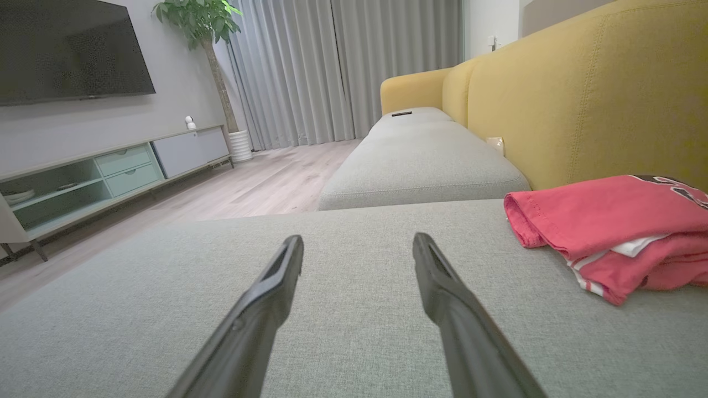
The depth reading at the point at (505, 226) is 35 centimeters.
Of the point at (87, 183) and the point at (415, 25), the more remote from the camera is the point at (415, 25).
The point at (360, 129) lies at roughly 386 centimeters from the camera.
